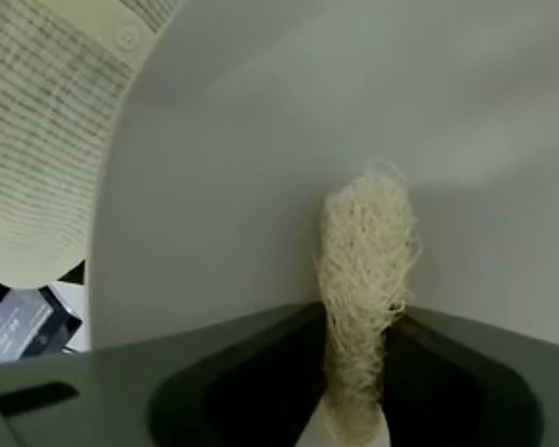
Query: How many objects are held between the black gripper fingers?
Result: One object is held between the gripper fingers.
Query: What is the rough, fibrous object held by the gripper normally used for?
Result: It is normally used for scrubbing things clean.
Query: From this vantage point, how far off is the loofah scrubber located at (369, 243)? I need it in meters.
Result: around 0.101 m
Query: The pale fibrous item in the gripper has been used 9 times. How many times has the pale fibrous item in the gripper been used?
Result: It has been used 9 times.
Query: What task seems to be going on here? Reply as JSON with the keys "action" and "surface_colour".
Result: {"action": "scrubbing or wiping a surface", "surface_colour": "grey"}
